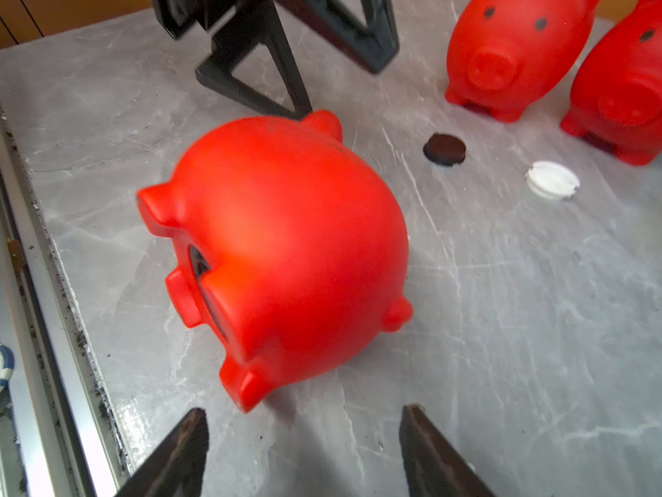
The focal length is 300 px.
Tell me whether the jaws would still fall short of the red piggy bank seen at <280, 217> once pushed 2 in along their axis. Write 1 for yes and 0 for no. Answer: 0
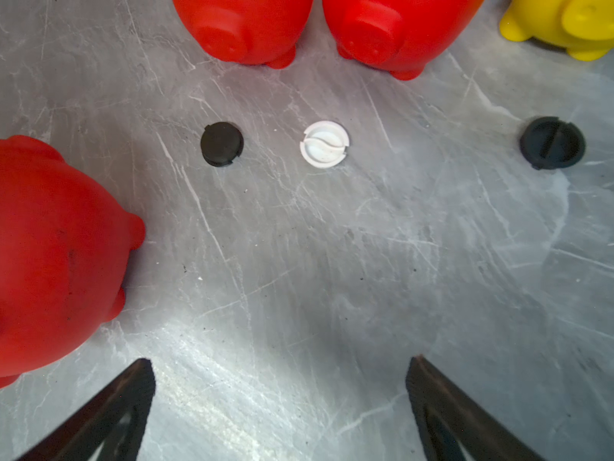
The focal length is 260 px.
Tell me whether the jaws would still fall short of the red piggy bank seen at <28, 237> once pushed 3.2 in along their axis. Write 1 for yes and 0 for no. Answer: 0
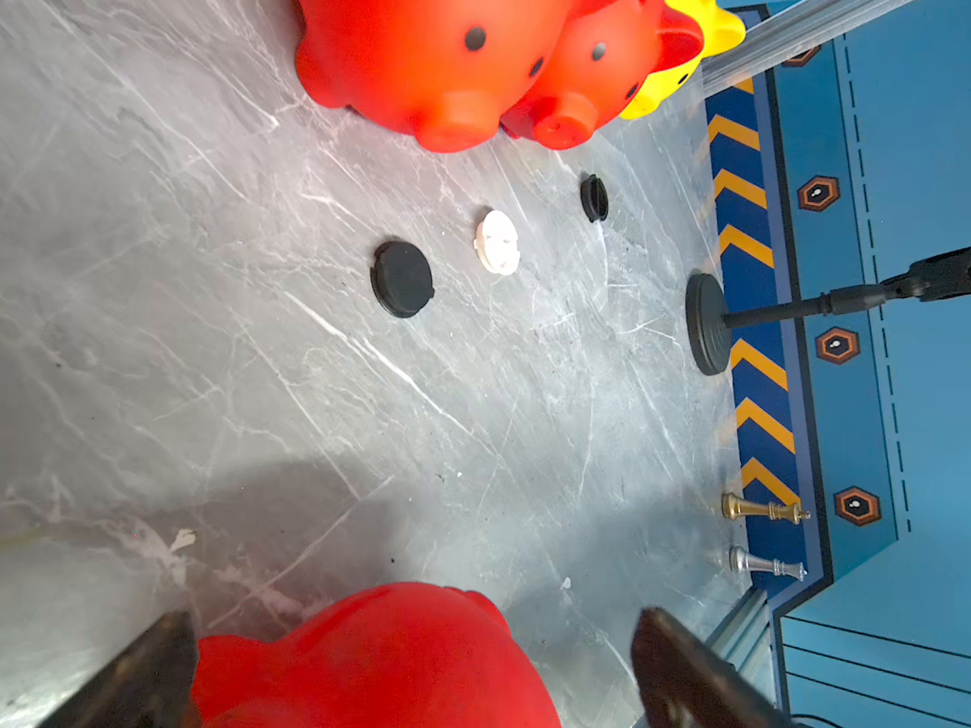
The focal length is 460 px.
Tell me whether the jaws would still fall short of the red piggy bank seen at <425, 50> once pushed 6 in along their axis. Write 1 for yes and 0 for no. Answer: 0
